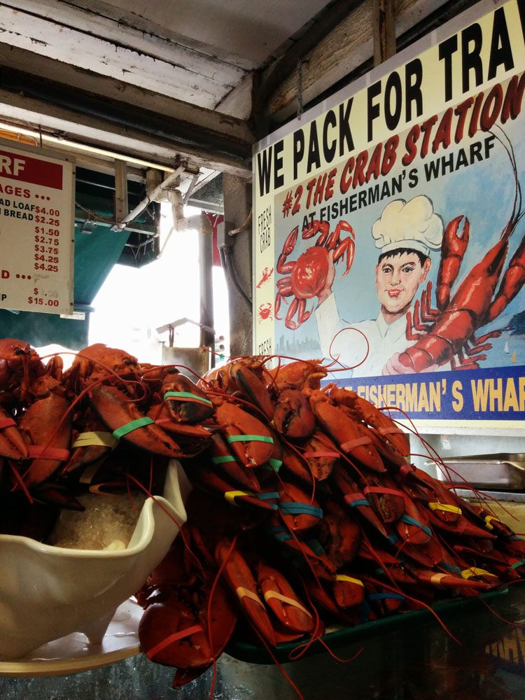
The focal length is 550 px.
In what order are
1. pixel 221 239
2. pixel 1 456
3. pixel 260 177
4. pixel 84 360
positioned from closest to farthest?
pixel 1 456 < pixel 84 360 < pixel 260 177 < pixel 221 239

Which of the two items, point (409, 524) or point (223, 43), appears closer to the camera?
point (409, 524)

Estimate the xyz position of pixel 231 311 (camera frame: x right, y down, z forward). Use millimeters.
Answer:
(-182, -223, 3211)

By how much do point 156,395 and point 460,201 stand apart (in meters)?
1.41

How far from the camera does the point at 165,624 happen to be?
817mm

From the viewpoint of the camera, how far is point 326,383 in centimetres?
243

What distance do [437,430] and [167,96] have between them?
6.75ft

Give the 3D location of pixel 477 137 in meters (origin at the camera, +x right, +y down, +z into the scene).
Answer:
(0.72, -0.71, 1.84)

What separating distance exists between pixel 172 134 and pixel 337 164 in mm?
853

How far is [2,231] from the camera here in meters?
2.54

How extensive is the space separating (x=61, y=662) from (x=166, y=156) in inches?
101

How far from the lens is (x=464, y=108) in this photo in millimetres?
1874

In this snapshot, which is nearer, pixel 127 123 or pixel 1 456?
pixel 1 456

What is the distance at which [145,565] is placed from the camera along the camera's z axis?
0.75 metres

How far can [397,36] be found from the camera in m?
2.38

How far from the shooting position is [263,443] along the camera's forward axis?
0.93 m

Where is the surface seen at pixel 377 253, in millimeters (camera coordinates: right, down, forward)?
(459, -386, 2191)

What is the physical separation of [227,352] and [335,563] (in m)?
2.47

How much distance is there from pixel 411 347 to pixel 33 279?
1.77m

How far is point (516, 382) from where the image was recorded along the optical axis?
1.67 m

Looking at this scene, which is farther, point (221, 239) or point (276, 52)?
point (221, 239)

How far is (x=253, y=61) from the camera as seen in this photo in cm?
288

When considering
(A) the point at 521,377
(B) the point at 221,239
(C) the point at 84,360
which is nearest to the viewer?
(C) the point at 84,360
